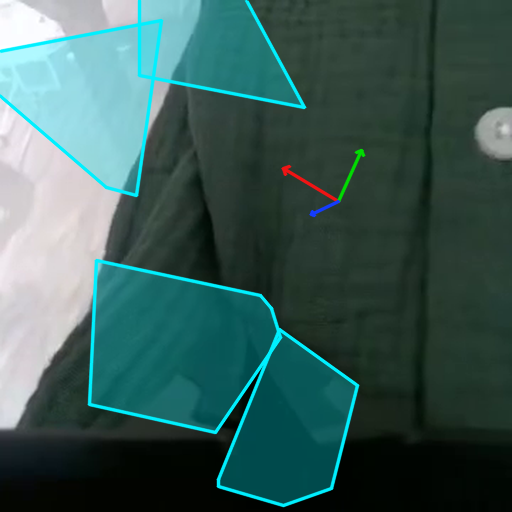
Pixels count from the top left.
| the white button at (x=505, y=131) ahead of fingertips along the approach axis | 2.3 centimetres |
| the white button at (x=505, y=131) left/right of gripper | right |
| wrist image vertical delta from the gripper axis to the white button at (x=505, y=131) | up by 4.5 centimetres |
